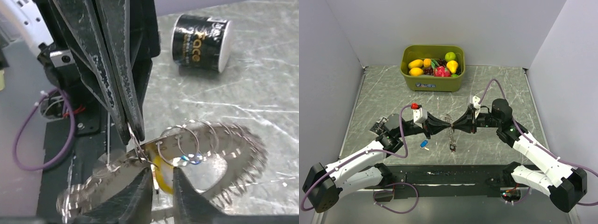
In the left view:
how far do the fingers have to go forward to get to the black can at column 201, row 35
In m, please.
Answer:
It's 0.374 metres.
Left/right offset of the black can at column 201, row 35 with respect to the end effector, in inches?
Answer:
Close to 2.4 inches to the right.
